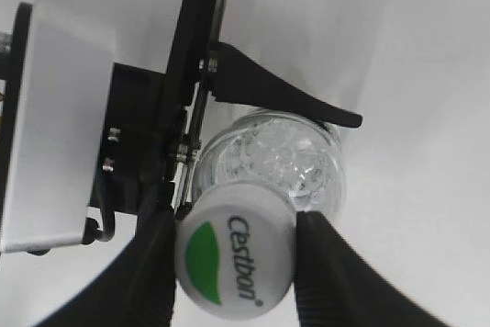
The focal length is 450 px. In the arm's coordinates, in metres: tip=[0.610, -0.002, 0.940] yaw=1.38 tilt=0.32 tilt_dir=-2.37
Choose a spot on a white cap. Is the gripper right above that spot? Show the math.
White cap: pixel (234, 253)
Spot straight below the gripper: (237, 245)
Gap right in the image ≈ 0.002 m
Gap up in the image ≈ 0.002 m
Image right, in the arm's axes = (cos(yaw), sin(yaw)) = (cos(1.38), sin(1.38)) = (0.190, 0.982)
Image up, in the arm's axes = (-sin(yaw), cos(yaw)) = (-0.982, 0.190)
Move = gap right × image right + gap up × image up = 0.002 × (0.190, 0.982) + 0.002 × (-0.982, 0.190) = (-0.002, 0.002) m
Goal = tip + move = (0.610, -0.002) + (-0.002, 0.002) = (0.608, 0.000) m
Length of the move = √((-0.002)² + 0.002²) = 0.003 m
Lined up (within 0.02 m)? 0.003 < 0.02, so yes
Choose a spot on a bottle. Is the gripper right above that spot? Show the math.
Bottle: pixel (272, 167)
Spot straight below the gripper: (237, 245)
Gap right in the image ≈ -0.003 m
Gap up in the image ≈ 0.003 m
Image right, in the arm's axes = (cos(yaw), sin(yaw)) = (cos(1.38), sin(1.38)) = (0.190, 0.982)
Image up, in the arm's axes = (-sin(yaw), cos(yaw)) = (-0.982, 0.190)
Move = gap right × image right + gap up × image up = -0.003 × (0.190, 0.982) + 0.003 × (-0.982, 0.190) = (-0.004, -0.002) m
Goal = tip + move = (0.610, -0.002) + (-0.004, -0.002) = (0.606, -0.004) m
Length of the move = √((-0.004)² + (-0.002)²) = 0.004 m
Lined up (within 0.02 m)? 0.004 < 0.02, so yes
